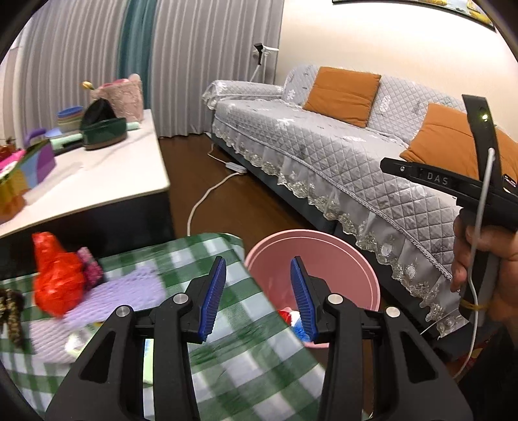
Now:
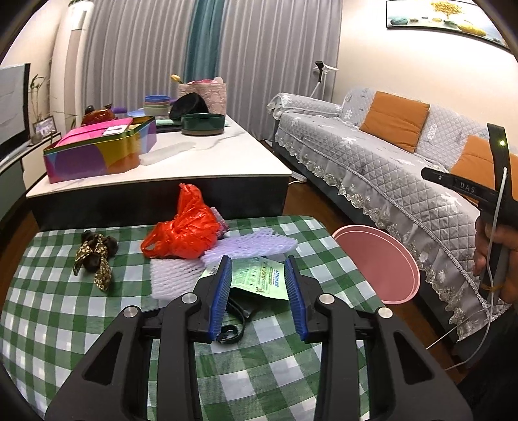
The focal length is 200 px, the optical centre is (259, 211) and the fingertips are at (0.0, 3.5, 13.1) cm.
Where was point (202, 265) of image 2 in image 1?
[67, 328]
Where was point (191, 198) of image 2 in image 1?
[41, 251]
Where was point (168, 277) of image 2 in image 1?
[45, 341]
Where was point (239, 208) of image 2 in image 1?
[128, 236]
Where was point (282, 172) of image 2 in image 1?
[161, 186]
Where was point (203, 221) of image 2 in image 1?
[55, 278]
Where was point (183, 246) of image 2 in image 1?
[48, 308]
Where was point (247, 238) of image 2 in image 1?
[120, 284]
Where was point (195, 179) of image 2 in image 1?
[71, 214]
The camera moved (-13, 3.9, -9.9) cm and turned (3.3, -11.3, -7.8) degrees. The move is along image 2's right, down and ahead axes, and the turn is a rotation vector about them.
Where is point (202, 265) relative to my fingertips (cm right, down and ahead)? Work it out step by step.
Match in image 1: (67, 328)
Lens distortion: too large to triangulate
Depth by eye: about 24.9 cm
Right of the camera: about -7.5 cm
Down from the camera: about 7.1 cm
From the fingertips = (right, down, depth) - fingertips = (-7.5, 7.1, 24.9) - (0.0, 3.5, 13.1) = (-7.5, 3.6, 11.8) cm
Would the fingertips close on that exact spot? no
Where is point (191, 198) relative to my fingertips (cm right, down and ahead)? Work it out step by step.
Match in image 1: (41, 251)
Lens distortion: too large to triangulate
Depth by eye: about 26.0 cm
Right of the camera: about -9.2 cm
Down from the camera: about -1.8 cm
From the fingertips = (right, down, depth) - fingertips = (-9.2, -1.8, 26.0) - (0.0, 3.5, 13.1) = (-9.2, -5.3, 12.9) cm
Would the fingertips close on that exact spot? no
